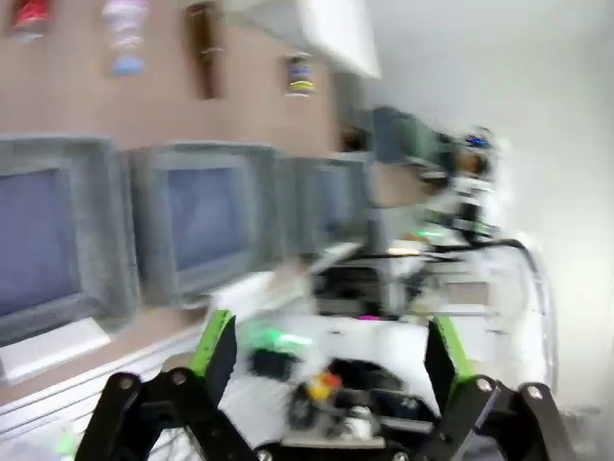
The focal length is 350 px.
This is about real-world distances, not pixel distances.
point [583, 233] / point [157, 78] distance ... 286.4 cm
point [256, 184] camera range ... 60.6 cm
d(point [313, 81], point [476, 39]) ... 208.7 cm
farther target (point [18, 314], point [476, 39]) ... point [476, 39]
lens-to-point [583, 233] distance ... 211.1 cm
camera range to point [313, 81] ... 91.6 cm
